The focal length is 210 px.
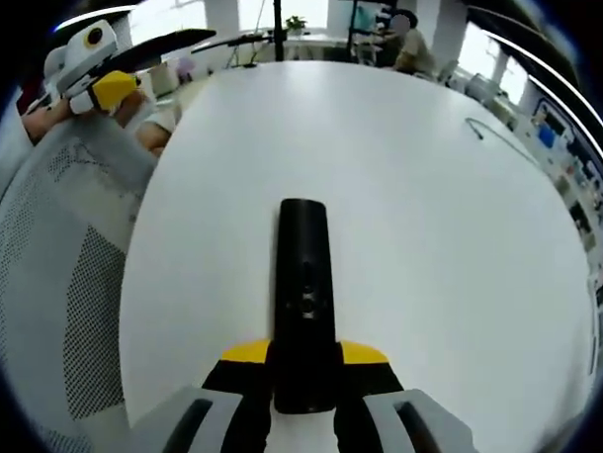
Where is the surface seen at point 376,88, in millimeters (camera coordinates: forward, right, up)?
(403, 178, 337)

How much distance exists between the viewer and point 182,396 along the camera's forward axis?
0.145 feet

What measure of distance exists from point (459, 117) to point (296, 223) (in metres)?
0.566

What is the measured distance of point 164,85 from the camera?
2491 mm

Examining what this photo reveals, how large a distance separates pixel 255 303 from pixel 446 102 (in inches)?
28.25

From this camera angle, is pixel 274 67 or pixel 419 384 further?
pixel 274 67

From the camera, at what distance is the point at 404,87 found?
0.454 m

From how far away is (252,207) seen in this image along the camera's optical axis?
0.602ft

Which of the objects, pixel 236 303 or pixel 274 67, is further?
pixel 274 67

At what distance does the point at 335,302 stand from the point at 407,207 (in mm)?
120

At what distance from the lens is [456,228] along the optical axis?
17.5 centimetres

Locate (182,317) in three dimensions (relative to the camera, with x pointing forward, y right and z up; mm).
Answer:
(126, -89, -66)

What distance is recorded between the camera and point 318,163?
21.8 centimetres

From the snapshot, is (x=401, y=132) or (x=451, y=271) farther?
(x=401, y=132)

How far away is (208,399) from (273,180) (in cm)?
18.6

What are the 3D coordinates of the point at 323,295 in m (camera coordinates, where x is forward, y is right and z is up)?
(0.119, 0.013, -0.041)

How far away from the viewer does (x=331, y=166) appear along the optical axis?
0.710 feet

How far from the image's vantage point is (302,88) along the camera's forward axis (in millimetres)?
365

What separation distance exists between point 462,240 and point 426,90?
610 millimetres

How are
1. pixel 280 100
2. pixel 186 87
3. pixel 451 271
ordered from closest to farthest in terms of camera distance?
pixel 451 271 < pixel 280 100 < pixel 186 87

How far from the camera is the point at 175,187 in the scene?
0.200 m

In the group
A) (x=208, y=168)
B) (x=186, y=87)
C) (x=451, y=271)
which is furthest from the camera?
(x=186, y=87)

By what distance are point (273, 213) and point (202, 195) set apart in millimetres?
79
